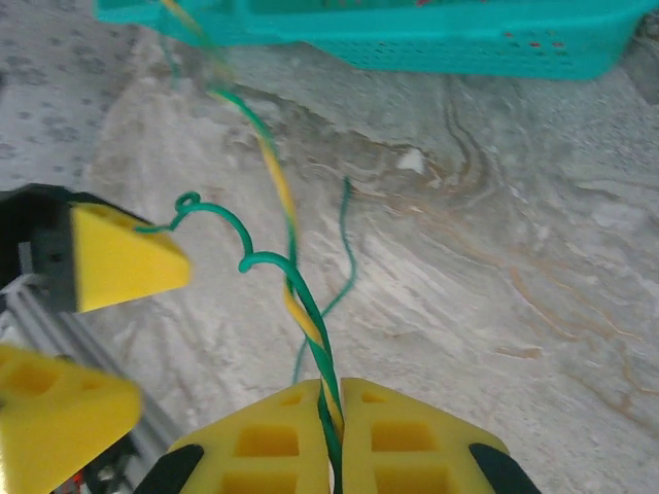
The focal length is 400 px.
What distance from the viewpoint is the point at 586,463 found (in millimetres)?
202

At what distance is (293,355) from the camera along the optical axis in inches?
12.46

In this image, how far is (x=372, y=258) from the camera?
29.7 centimetres

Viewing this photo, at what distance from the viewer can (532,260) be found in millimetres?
237

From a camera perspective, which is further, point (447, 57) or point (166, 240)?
point (447, 57)

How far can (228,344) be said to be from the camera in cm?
35.9

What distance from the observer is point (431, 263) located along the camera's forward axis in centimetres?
27.1

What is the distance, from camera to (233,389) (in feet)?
1.13

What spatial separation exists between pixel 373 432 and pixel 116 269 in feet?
0.58

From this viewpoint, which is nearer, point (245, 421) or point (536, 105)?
point (245, 421)

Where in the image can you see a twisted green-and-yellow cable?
(291,293)

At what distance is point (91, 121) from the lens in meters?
0.64

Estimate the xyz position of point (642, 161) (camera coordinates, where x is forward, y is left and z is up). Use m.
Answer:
(0.217, -0.170, 0.047)

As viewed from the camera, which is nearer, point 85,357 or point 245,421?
point 245,421

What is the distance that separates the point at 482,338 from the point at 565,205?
92mm

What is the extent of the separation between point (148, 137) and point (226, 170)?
17.5cm

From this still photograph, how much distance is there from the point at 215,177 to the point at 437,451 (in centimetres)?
39.9

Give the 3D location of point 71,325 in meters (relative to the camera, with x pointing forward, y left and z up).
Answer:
(0.525, 0.342, -0.103)
